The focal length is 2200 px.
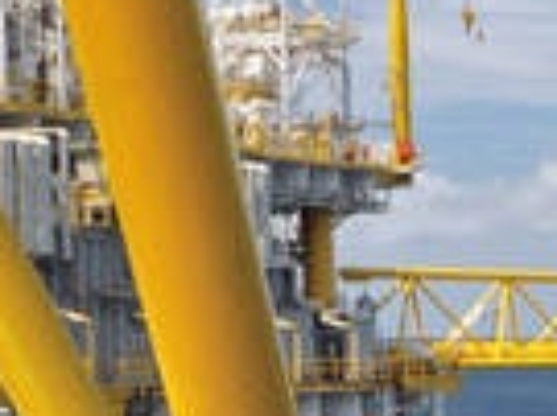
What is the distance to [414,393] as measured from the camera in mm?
46271

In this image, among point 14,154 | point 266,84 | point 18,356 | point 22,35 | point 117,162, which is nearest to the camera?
point 117,162

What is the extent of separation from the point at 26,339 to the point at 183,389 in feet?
4.68

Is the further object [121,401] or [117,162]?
[121,401]

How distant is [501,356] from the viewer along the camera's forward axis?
48.3 meters

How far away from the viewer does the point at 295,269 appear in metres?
44.9

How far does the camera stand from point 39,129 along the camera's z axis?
39859mm

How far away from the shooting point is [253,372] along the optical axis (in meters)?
6.72

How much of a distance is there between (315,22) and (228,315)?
4621 centimetres

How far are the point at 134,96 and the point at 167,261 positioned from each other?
57 centimetres

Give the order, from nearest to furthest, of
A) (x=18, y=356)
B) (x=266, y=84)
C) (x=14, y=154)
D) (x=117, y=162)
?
(x=117, y=162), (x=18, y=356), (x=14, y=154), (x=266, y=84)

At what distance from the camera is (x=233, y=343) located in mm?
6627

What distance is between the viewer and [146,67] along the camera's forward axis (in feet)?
19.7

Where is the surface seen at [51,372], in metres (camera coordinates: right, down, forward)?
(-0.83, 0.60, 7.97)

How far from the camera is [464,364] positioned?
160ft

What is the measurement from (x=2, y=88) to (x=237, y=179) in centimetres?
3392

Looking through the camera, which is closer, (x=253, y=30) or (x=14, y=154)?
(x=14, y=154)

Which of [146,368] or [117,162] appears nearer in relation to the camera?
[117,162]

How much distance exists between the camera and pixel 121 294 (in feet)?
128

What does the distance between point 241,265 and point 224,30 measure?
47292mm

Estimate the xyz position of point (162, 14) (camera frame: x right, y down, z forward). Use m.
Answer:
(-0.31, -0.52, 5.94)

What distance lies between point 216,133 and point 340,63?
152 ft

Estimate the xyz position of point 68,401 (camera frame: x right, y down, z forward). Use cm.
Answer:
(-77, 71, 799)
